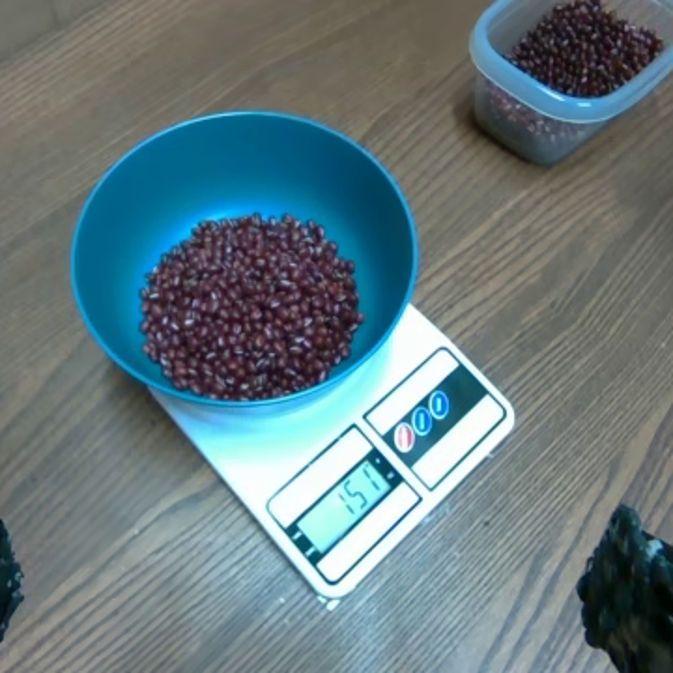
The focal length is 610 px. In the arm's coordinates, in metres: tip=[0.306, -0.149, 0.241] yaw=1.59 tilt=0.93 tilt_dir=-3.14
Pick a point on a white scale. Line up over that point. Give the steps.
White scale: pixel (341, 464)
Going straight down, the gripper lands at: (301, 617)
Offset right in the picture ≈ 0.020 m
Offset up in the picture ≈ 0.076 m
Picture right, in the arm's axes = (cos(yaw), sin(yaw)) = (cos(1.59), sin(1.59)) = (-0.019, 1.000)
Picture up, in the arm's axes = (-sin(yaw), cos(yaw)) = (-1.000, -0.019)
Move = offset right * picture right + offset up * picture up = 0.020 * (-0.019, 1.000) + 0.076 * (-1.000, -0.019) = (-0.076, 0.019) m
Target = tip + move = (0.306, -0.149) + (-0.076, 0.019) = (0.230, -0.130) m
Distance to move = sqrt((-0.076)^2 + 0.019^2) = 0.078 m
Lined up to begin with (within 0.02 m)? 0.078 >= 0.02, so no
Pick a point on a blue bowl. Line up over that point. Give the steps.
Blue bowl: pixel (229, 165)
Going straight down, the gripper lands at: (301, 617)
Offset right in the picture ≈ -0.045 m
Offset up in the picture ≈ 0.237 m
Picture right, in the arm's axes = (cos(yaw), sin(yaw)) = (cos(1.59), sin(1.59)) = (-0.019, 1.000)
Picture up, in the arm's axes = (-sin(yaw), cos(yaw)) = (-1.000, -0.019)
Move = offset right * picture right + offset up * picture up = -0.045 * (-0.019, 1.000) + 0.237 * (-1.000, -0.019) = (-0.236, -0.050) m
Target = tip + move = (0.306, -0.149) + (-0.236, -0.050) = (0.070, -0.199) m
Distance to move = sqrt((-0.236)^2 + (-0.050)^2) = 0.241 m
Lined up to begin with (within 0.02 m)? 0.241 >= 0.02, so no
